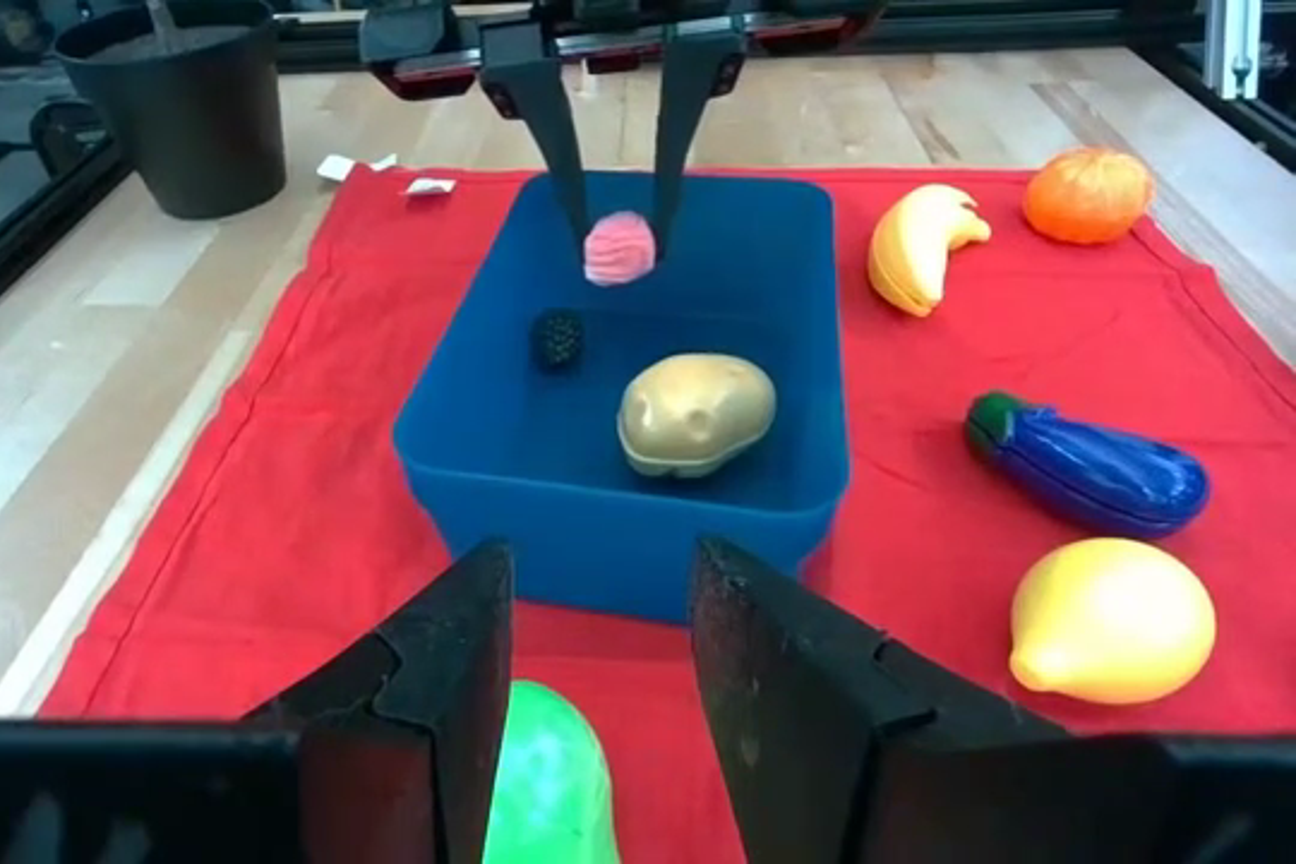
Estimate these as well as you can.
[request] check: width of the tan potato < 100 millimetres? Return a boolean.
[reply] true
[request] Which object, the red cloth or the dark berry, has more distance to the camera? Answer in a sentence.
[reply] Looking at the red cloth and the dark berry, the one further back is the dark berry.
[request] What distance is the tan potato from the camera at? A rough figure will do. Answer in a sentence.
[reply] As far as I can tell, the tan potato is 269 millimetres from the camera.
